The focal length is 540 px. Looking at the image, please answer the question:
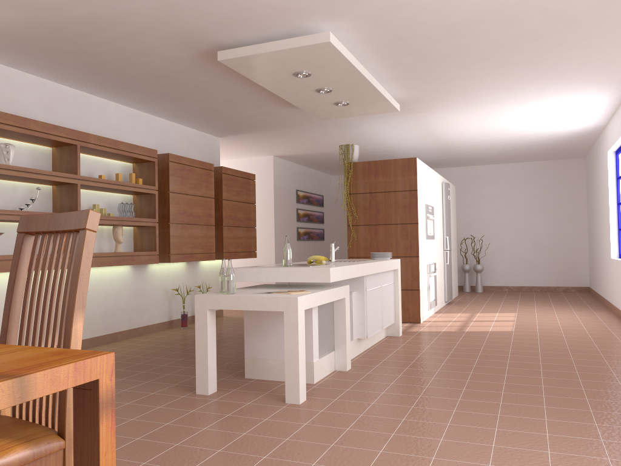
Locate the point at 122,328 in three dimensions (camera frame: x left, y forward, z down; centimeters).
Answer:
(198, 566, 101)

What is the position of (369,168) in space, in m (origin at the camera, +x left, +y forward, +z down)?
(-0.73, 6.71, -0.80)

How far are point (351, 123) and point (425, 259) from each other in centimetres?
197

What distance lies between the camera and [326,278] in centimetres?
369

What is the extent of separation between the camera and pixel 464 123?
695 centimetres

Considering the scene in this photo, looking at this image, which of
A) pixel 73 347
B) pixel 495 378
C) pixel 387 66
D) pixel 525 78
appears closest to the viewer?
pixel 73 347

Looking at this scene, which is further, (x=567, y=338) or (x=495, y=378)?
(x=567, y=338)

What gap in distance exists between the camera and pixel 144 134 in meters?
6.07

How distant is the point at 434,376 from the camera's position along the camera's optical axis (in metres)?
3.85

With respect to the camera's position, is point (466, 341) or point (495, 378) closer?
point (495, 378)

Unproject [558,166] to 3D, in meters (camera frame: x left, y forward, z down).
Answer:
(-4.71, 10.20, -1.26)

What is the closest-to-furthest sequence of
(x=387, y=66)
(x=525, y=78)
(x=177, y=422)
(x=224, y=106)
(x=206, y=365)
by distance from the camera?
(x=177, y=422) < (x=206, y=365) < (x=387, y=66) < (x=525, y=78) < (x=224, y=106)

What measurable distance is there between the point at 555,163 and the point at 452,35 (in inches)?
283

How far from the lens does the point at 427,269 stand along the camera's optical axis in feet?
22.8

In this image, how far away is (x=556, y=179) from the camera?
10.2 metres

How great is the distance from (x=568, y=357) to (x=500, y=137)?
14.2 feet

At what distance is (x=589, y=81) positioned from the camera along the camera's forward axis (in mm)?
5230

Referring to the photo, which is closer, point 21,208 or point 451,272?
point 21,208

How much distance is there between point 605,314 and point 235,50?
576cm

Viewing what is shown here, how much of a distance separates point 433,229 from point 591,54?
3.37m

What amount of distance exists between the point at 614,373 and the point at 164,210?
4.47m

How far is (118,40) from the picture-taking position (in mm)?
3974

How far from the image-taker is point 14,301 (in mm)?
1564
